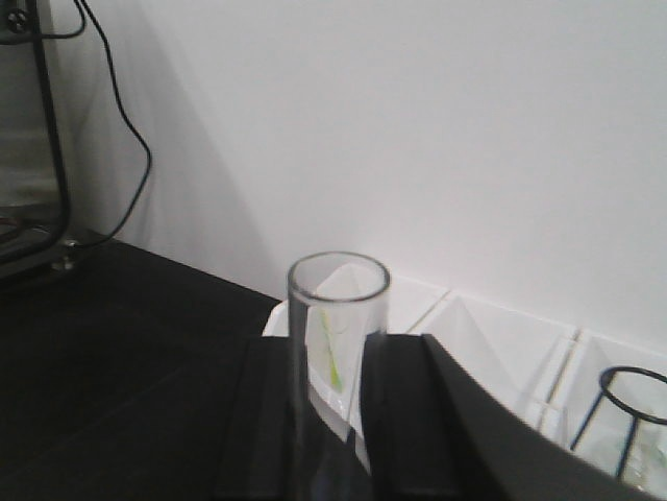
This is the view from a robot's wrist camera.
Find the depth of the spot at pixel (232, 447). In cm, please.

~8.0 cm

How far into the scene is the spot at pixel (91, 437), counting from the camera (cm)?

~58.6 cm

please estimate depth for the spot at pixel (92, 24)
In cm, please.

~93.9 cm

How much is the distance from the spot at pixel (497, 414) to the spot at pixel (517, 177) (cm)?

~58.4 cm

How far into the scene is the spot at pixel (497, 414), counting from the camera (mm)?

~83 mm

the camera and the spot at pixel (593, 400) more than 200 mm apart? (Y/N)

Y

